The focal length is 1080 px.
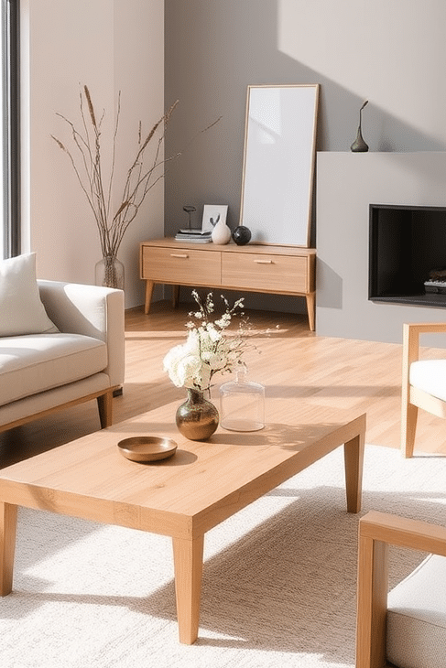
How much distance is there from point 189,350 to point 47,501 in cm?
69

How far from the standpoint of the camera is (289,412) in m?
3.91

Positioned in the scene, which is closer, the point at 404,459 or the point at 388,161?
the point at 404,459

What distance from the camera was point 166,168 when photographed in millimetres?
8289

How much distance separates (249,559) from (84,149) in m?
4.53

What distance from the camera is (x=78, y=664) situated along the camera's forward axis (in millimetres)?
2792

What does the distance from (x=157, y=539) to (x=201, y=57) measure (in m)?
5.20

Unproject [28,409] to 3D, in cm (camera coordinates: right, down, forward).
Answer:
(-79, 31, 437)

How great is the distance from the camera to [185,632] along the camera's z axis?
114 inches

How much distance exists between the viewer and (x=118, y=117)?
25.3 feet

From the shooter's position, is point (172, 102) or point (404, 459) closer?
point (404, 459)

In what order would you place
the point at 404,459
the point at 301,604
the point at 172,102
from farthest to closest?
the point at 172,102 > the point at 404,459 > the point at 301,604

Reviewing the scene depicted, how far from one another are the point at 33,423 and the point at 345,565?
204 centimetres

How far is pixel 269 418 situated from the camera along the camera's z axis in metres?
3.79

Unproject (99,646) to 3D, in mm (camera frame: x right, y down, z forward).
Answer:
(-326, 814, 2890)

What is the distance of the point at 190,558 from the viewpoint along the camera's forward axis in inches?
111

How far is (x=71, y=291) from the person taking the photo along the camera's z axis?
4919 mm

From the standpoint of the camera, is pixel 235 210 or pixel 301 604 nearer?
pixel 301 604

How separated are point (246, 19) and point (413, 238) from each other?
2.02m

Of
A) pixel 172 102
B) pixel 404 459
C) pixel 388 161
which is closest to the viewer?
pixel 404 459

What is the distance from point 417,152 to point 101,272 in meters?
2.31

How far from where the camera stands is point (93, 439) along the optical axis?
352cm

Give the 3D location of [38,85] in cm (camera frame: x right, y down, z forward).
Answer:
(-120, -163, 688)
